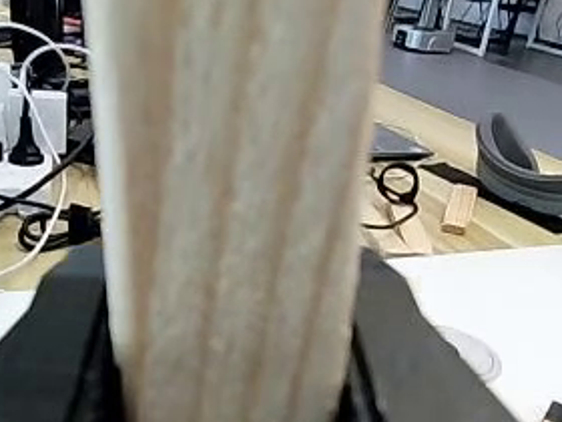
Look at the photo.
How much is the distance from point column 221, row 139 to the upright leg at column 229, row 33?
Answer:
From point column 221, row 139 to the upright leg at column 229, row 33 it is 0.009 metres.
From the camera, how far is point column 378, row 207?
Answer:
Point column 378, row 207 sits 0.657 metres from the camera.
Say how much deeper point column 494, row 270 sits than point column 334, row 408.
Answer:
From the camera, point column 494, row 270 is more distant than point column 334, row 408 by 0.487 metres.
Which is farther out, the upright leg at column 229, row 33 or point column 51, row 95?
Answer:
Out of the upright leg at column 229, row 33 and point column 51, row 95, the one further from the camera is point column 51, row 95.
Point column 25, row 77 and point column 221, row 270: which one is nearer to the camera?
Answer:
Looking at point column 25, row 77 and point column 221, row 270, the camera sits closer to point column 221, row 270.
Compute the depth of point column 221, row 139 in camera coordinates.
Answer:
Relative to the camera, point column 221, row 139 sits at a depth of 0.055 metres.
